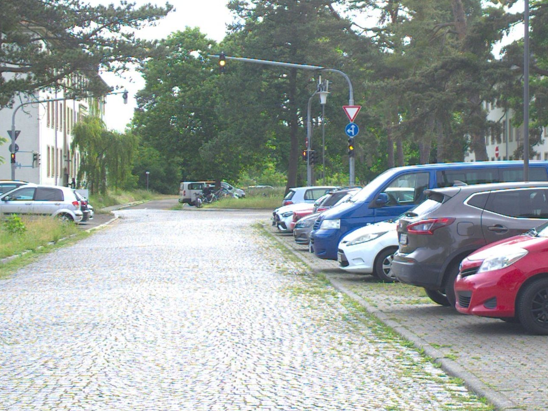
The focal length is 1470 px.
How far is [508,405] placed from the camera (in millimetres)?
10515

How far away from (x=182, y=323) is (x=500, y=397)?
5.71m

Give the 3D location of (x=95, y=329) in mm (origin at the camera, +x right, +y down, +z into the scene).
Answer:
(-1866, 1289, 15454)

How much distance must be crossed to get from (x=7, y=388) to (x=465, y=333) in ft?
20.5

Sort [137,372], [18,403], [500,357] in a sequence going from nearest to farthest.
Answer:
1. [18,403]
2. [137,372]
3. [500,357]

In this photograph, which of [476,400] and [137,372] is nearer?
[476,400]

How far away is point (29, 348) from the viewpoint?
13.9 meters

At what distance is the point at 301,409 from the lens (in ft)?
32.8

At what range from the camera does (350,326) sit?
16.6 m

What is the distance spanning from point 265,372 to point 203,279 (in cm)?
1183

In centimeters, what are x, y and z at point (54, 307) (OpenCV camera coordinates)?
(-272, 125, 1824)

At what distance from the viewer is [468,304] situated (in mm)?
16131

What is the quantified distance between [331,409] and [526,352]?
13.9ft

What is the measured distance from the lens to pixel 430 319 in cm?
1740

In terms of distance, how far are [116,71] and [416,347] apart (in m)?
53.9

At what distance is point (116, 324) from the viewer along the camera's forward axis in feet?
52.1

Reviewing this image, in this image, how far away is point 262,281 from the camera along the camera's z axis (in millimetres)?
23462

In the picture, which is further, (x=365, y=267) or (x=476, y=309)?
(x=365, y=267)

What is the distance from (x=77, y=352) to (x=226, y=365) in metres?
1.75

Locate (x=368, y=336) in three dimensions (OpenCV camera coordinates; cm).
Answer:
(100, 138, 1559)

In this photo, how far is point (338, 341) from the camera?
47.6 feet

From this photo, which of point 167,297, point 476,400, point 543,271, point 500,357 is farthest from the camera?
point 167,297

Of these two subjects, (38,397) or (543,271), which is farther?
(543,271)
